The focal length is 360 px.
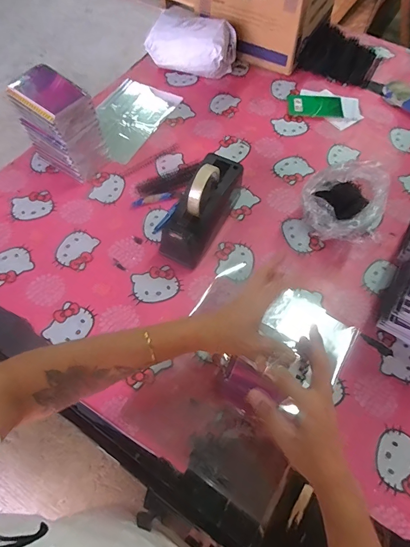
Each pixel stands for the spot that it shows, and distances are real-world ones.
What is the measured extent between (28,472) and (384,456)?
49.96 inches

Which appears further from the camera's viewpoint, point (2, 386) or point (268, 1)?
point (268, 1)

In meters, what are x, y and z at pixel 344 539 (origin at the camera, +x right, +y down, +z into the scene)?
(0.138, 0.263, 0.351)

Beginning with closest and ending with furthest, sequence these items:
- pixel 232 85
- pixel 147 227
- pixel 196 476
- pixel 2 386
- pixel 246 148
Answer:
pixel 2 386
pixel 196 476
pixel 147 227
pixel 246 148
pixel 232 85

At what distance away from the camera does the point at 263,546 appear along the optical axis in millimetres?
477

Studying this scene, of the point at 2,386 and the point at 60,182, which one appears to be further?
the point at 60,182

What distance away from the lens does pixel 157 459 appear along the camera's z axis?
51.9 cm

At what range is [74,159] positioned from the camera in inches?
28.02

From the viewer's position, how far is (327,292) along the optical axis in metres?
0.65

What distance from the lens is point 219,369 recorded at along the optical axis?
0.58 m

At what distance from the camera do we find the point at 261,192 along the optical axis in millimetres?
758

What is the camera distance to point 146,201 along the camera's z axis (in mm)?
741

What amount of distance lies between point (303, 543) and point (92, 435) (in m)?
0.33

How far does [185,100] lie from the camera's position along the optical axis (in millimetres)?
908

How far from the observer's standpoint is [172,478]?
50.8 cm

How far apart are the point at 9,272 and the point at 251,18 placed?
0.84 m

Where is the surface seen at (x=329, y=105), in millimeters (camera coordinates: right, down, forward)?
(314, -423, 896)

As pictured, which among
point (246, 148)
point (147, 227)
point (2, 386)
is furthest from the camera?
point (246, 148)

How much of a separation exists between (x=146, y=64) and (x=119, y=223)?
21.17 inches

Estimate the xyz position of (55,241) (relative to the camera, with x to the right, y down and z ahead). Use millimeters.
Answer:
(-291, -63, 693)

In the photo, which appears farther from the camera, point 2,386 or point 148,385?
point 148,385

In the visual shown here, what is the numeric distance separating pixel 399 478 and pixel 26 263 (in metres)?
0.71

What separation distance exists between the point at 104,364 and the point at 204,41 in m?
0.82
